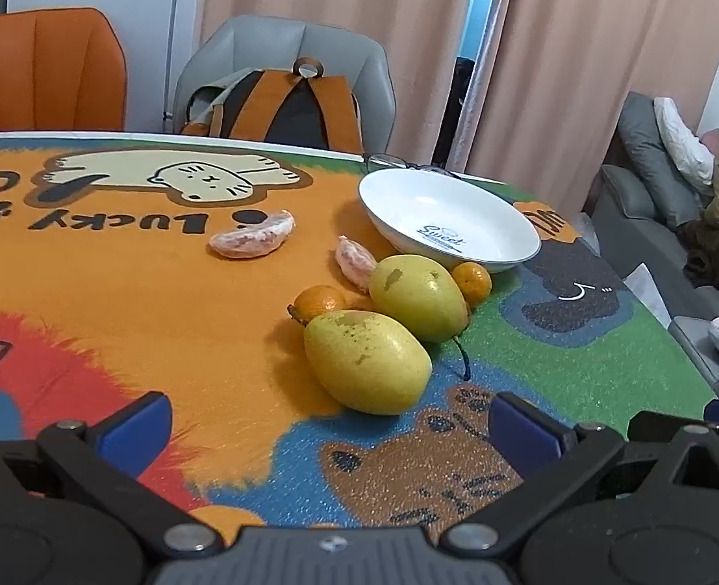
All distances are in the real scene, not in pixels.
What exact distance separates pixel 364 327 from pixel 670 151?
224.4 centimetres

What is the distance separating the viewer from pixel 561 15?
5.124 feet

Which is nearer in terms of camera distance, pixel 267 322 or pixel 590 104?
pixel 267 322

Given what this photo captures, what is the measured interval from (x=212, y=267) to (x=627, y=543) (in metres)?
0.385

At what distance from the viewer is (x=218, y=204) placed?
0.490m

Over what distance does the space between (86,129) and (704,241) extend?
2148 millimetres

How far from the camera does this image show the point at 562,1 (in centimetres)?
153.0

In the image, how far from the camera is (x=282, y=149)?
0.665 meters

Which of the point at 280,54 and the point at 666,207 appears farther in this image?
the point at 666,207

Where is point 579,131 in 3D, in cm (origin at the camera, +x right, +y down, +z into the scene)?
(98.7, -70.6, 191.3)

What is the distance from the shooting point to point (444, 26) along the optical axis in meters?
1.572

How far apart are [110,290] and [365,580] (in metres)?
0.351

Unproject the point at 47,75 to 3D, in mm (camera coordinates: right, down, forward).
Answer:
(-733, -515, 885)

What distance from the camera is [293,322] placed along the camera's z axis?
36.4 cm

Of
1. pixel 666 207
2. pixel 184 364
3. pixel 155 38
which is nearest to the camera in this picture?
pixel 184 364

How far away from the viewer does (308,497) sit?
247 millimetres

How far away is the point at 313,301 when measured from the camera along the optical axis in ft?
1.080
